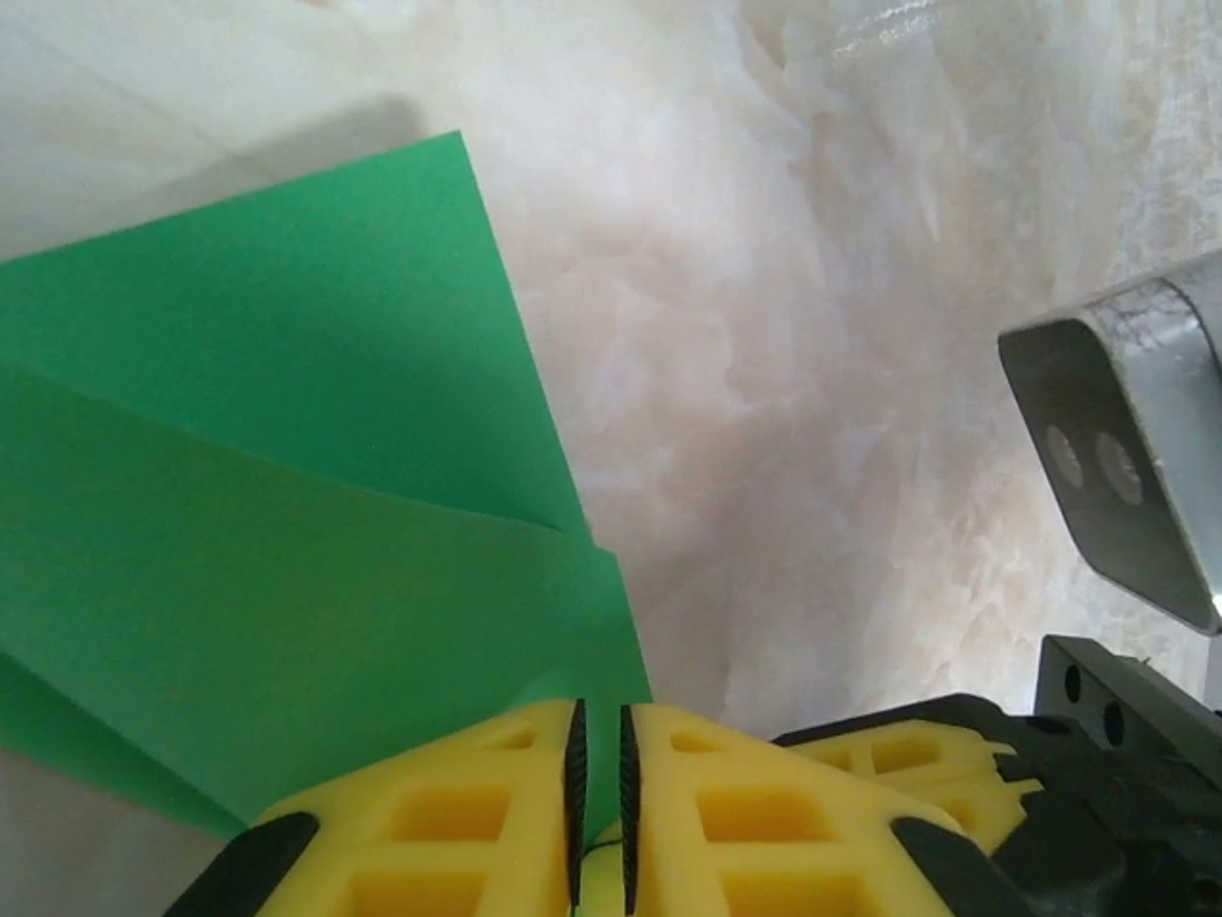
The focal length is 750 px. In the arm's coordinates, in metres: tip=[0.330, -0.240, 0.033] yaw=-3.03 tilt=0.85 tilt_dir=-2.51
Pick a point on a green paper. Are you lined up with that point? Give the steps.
Green paper: at (273, 625)
Spot straight below the gripper: (515, 699)
Gap right in the picture ≈ -0.037 m
Gap up in the picture ≈ 0.020 m
Picture right, in the arm's axes = (cos(yaw), sin(yaw)) = (cos(-3.03), sin(-3.03)) = (-0.994, -0.111)
Picture up, in the arm's axes = (-sin(yaw), cos(yaw)) = (0.111, -0.994)
Move = gap right * picture right + gap up * picture up = -0.037 * (-0.994, -0.111) + 0.020 * (0.111, -0.994) = (0.039, -0.016) m
Goal = tip + move = (0.330, -0.240) + (0.039, -0.016) = (0.369, -0.256) m
Distance to move = sqrt(0.039^2 + (-0.016)^2) = 0.042 m
Lined up (within 0.02 m)? 0.042 >= 0.02, so no
